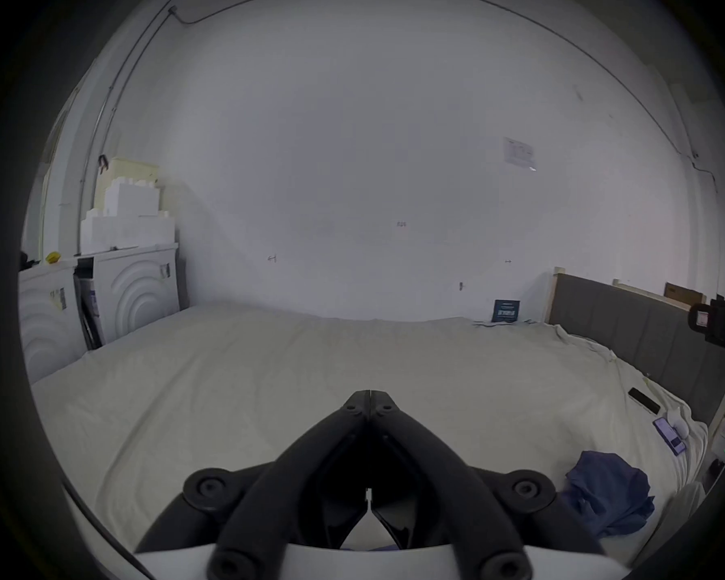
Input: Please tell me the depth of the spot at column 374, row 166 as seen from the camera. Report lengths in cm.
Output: About 101.1 cm
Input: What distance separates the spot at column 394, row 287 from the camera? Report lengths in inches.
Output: About 44.2 in
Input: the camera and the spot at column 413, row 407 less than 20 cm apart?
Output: No
